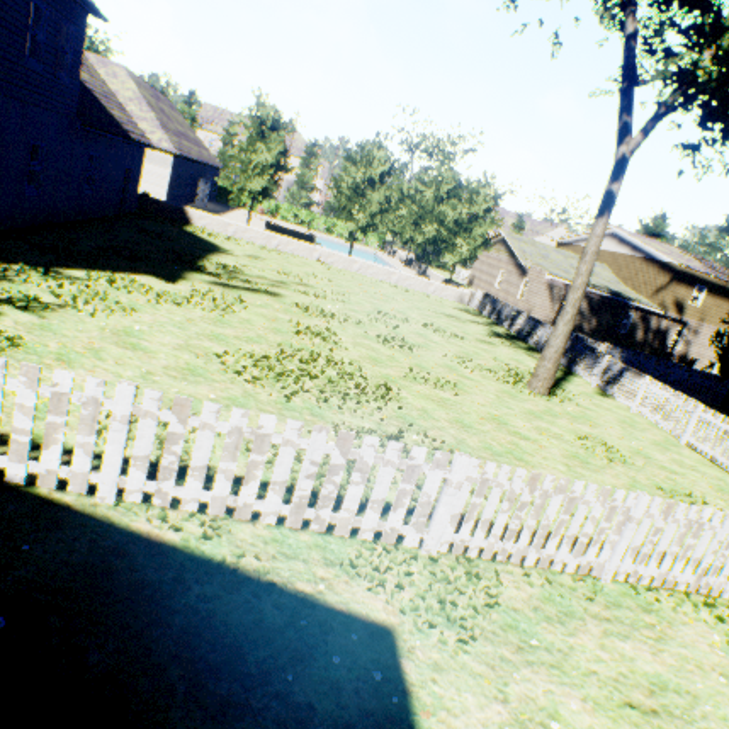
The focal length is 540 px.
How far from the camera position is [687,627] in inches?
248

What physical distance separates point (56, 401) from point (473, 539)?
4.62 metres

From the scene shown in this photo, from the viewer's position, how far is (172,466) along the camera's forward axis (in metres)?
5.58

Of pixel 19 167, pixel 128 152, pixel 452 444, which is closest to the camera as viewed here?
pixel 452 444

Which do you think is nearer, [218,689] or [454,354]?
[218,689]

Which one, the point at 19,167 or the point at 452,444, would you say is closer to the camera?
the point at 452,444

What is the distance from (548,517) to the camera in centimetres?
636

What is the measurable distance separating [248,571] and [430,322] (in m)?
19.2

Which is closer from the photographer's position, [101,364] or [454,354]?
[101,364]

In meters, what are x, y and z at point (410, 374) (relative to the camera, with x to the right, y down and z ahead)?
(1.22, 0.27, 13.98)

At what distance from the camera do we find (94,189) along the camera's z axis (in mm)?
22657

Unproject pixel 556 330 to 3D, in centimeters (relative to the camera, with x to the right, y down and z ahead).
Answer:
(571, -100, 1581)

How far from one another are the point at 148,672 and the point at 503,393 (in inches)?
490

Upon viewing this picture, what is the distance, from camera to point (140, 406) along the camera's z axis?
539 cm

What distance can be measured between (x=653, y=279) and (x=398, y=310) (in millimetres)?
28028

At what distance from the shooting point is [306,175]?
3081 inches

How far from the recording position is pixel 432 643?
493cm

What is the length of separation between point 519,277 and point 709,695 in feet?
129

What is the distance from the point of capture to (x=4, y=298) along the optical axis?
10655 millimetres

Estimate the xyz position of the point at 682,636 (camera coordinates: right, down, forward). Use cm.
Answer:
(374, 319, 611)

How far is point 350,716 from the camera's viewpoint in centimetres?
398

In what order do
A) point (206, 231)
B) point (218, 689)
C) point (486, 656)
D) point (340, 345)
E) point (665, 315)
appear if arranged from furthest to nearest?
point (665, 315)
point (206, 231)
point (340, 345)
point (486, 656)
point (218, 689)

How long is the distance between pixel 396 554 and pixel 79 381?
17.3 ft
